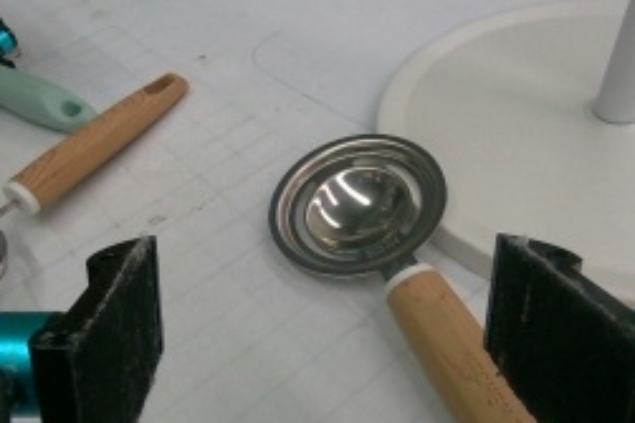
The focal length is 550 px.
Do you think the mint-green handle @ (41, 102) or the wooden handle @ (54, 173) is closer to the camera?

wooden handle

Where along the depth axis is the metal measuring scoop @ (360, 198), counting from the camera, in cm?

22.9

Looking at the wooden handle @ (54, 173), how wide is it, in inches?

0.8

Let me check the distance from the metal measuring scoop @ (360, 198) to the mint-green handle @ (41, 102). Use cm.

19.4

